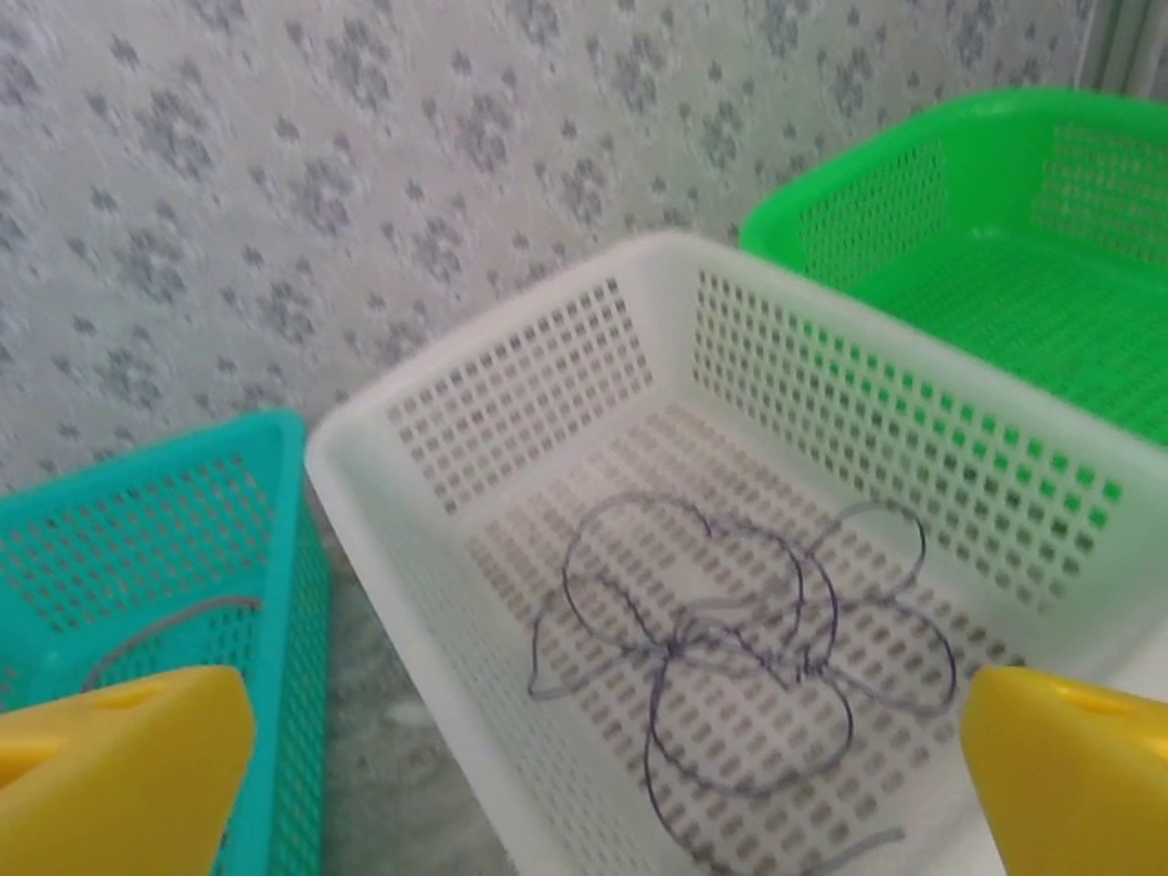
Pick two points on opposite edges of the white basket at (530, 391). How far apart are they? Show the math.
Physical size ≈ 26.9 cm
Opposite edges: (444, 735), (1056, 401)
Size in the image = √((1056 - 444)² + (735 - 401)²) = 697 px
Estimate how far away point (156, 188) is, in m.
0.430
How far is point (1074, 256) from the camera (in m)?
0.489
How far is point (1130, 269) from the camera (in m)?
0.464
